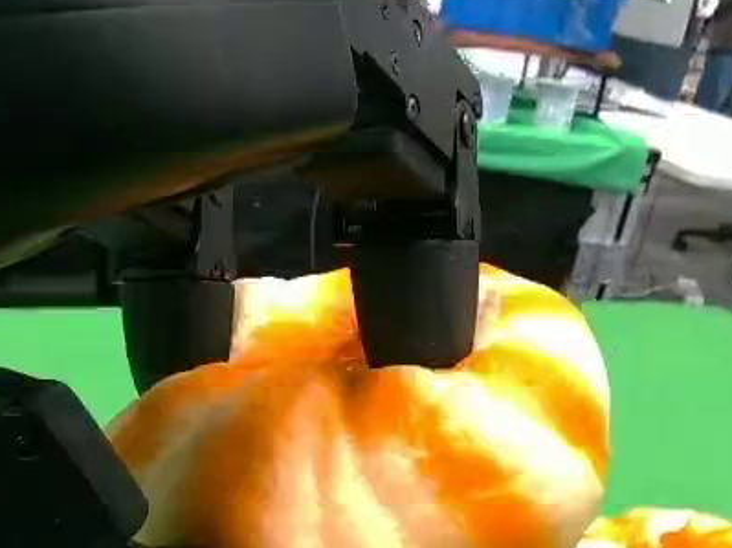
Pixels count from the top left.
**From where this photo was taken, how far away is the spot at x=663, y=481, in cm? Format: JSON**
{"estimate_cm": 40}

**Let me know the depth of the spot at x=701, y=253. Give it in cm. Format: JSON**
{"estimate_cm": 313}

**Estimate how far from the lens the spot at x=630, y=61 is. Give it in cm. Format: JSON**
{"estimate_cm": 136}

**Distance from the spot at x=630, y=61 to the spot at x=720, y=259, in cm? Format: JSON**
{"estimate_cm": 202}

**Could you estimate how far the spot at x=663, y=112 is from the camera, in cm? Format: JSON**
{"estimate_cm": 156}

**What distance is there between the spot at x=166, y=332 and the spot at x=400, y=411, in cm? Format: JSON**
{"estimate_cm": 5}

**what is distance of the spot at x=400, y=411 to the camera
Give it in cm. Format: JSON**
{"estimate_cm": 11}

